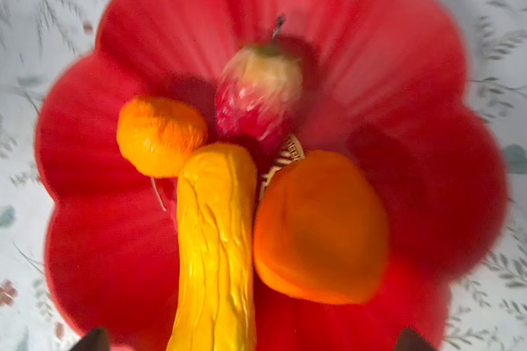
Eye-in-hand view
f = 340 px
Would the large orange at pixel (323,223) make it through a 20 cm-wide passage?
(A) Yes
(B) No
A

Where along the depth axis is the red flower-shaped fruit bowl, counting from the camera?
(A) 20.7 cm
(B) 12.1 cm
A

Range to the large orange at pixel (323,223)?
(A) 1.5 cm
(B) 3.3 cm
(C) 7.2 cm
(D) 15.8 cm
D

